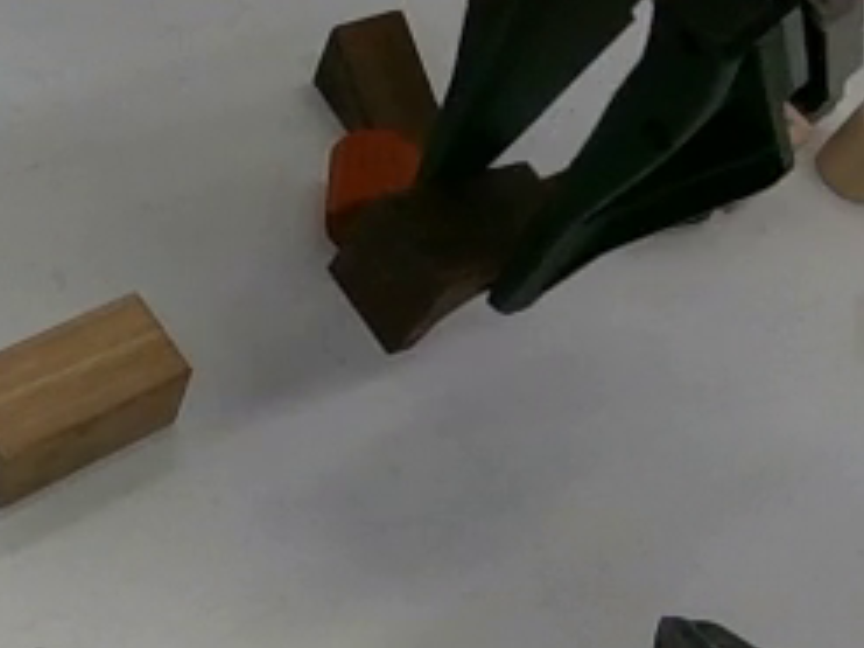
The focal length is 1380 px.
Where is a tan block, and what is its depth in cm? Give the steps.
Pixel: (85, 390)
Edges: (37, 336), (97, 459)
Span in pixels = √((97 - 37)² + (459 - 336)²) = 137 px
True span ≈ 3.7 cm
Distance from the camera = focal length · true span / span in pixels = 1380 · 3.7 / 137 = 37.3 cm
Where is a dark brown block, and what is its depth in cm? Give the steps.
Pixel: (372, 78)
Edges: (331, 105), (426, 67)
Span in pixels = √((426 - 331)² + (105 - 67)²) = 102 px
True span ≈ 3.5 cm
Distance from the camera = focal length · true span / span in pixels = 1380 · 3.5 / 102 = 47.4 cm
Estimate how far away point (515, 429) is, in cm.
43.4
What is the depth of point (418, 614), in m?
0.396
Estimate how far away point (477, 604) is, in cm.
40.3
